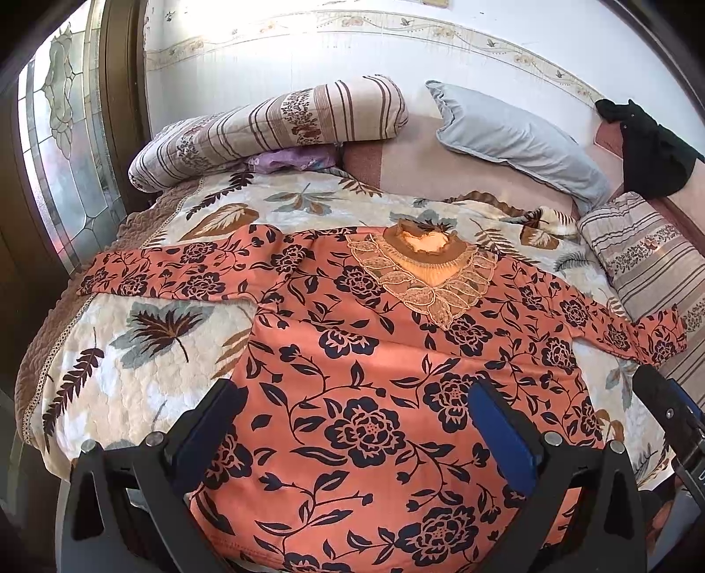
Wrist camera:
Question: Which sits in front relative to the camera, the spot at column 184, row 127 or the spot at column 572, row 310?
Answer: spot at column 572, row 310

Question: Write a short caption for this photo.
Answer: A long-sleeved floral garment laid flat on a bed in front of a gripper.

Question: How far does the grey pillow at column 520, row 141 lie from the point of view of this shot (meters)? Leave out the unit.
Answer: 0.48

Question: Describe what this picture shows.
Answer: An orange garment with a dark floral pattern is spread out on a bed with a leaf-print cover and several pillows, with black gripper jaws reaching in from the bottom of the view.

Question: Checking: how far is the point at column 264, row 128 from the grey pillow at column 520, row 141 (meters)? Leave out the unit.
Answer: 0.60

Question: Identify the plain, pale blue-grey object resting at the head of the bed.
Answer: It is a pillow.

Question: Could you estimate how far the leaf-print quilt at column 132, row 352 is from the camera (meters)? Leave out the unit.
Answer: 0.26

